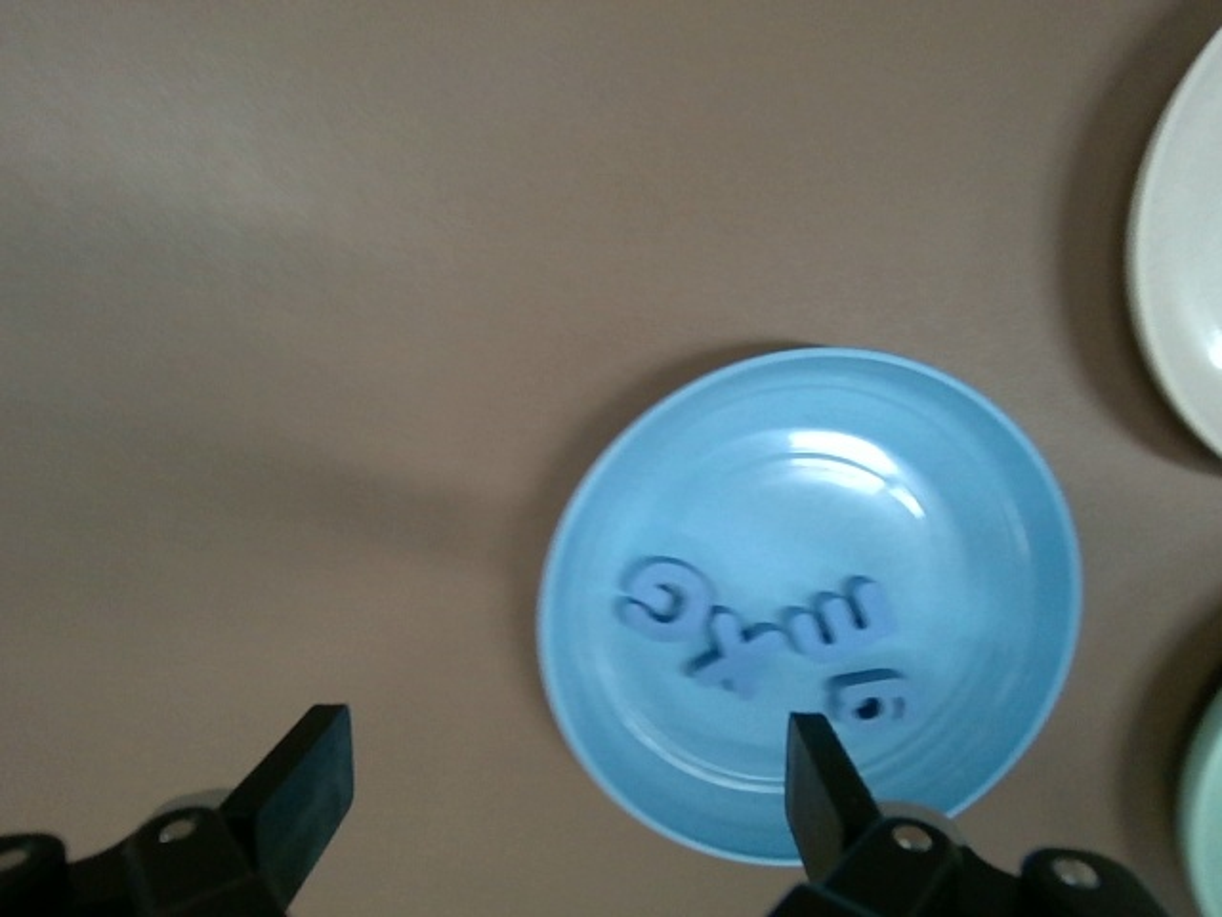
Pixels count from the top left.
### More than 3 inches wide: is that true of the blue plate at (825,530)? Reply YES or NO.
YES

